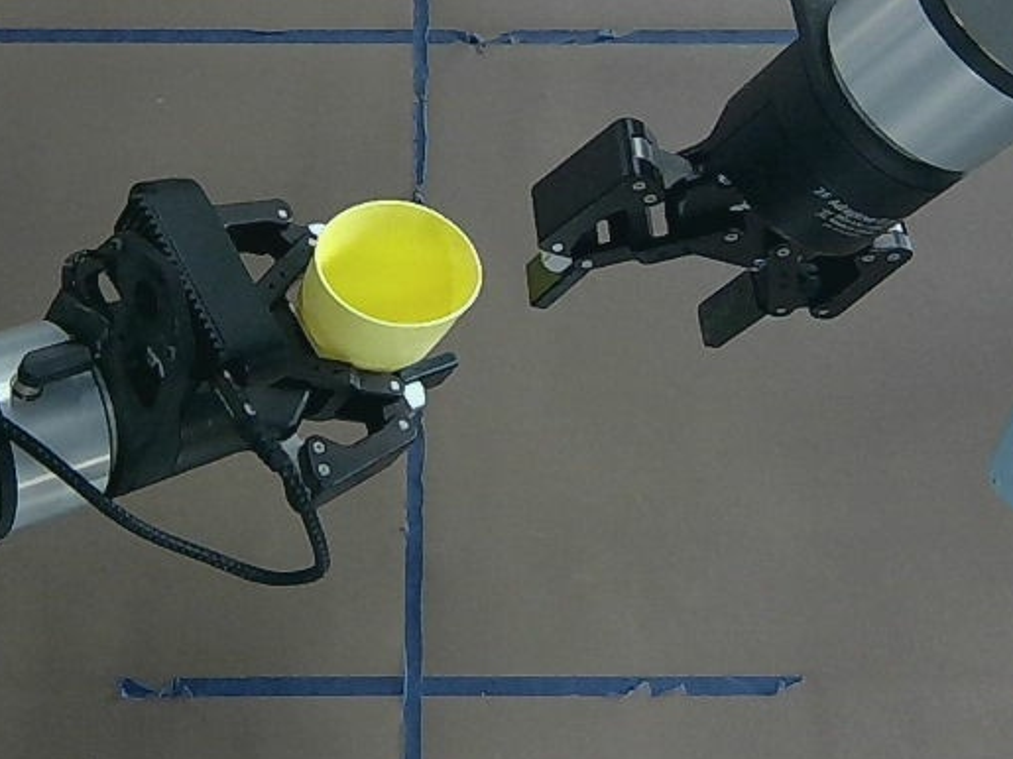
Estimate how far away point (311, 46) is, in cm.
89.4
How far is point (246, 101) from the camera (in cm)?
88.2
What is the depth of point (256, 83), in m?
0.885
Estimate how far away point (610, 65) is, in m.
0.891
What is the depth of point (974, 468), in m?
0.457
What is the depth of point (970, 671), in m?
0.763
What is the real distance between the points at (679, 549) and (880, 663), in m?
0.124
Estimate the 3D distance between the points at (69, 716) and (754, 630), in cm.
37.9
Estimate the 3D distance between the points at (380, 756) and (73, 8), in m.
0.499
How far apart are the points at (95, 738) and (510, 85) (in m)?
0.455
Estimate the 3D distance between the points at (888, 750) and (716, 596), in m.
0.118
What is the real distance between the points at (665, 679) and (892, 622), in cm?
13.1
